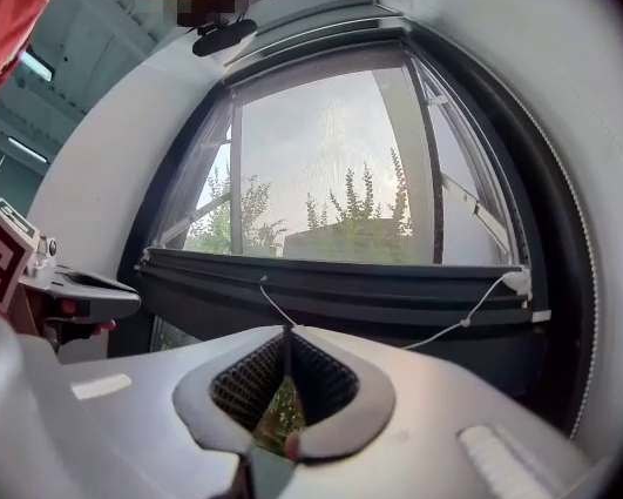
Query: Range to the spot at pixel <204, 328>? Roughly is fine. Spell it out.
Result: Two hundred fifteen millimetres
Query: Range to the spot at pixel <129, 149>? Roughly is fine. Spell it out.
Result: Two hundred sixty-five millimetres
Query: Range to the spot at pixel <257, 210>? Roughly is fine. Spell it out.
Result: Six hundred twenty-six millimetres
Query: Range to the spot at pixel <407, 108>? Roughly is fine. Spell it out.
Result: Four hundred forty-three millimetres
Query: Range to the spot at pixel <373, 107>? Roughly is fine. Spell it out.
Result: Four hundred sixty-nine millimetres
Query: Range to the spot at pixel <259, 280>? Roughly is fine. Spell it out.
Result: Two hundred eight millimetres
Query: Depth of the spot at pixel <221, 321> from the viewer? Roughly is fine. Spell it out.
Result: Two hundred ten millimetres
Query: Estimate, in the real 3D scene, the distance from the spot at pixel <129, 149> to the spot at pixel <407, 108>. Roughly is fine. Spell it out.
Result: Seven hundred ninety-three millimetres
